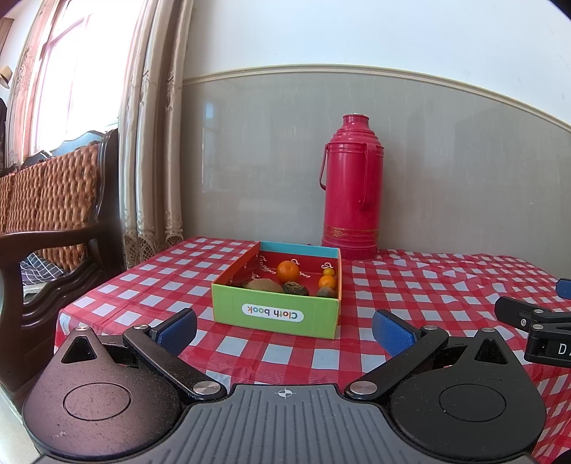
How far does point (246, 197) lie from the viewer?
80.5 centimetres

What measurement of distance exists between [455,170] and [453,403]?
2.704ft

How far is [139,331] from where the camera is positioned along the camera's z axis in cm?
8.6

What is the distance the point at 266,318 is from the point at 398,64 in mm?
807

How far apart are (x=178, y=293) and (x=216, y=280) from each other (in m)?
0.123

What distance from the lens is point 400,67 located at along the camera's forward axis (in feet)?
2.049

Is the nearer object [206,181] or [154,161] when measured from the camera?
[154,161]

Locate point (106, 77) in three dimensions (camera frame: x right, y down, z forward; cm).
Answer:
(-85.3, -80.8, 86.3)

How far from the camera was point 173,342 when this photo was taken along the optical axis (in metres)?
0.105

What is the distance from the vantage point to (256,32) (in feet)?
2.216

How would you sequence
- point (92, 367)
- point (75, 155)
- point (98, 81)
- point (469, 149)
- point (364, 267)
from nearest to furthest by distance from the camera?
point (92, 367) → point (364, 267) → point (469, 149) → point (75, 155) → point (98, 81)

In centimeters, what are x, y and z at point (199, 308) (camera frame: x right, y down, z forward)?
(-12.8, 9.4, 37.9)

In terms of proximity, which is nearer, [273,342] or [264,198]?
[273,342]

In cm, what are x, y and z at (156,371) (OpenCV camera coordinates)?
(-3.9, 3.8, 6.7)

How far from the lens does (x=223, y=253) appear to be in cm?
65.3

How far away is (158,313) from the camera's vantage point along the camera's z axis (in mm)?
352

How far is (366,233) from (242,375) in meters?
0.470

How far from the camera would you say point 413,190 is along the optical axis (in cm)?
70.6

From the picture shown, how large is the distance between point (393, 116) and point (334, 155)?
10.46 inches

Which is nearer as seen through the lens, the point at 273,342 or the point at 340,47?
the point at 273,342

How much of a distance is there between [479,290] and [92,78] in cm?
175.5

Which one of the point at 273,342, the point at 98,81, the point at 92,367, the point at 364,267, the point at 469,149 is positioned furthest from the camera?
the point at 98,81

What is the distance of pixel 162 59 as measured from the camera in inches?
24.91
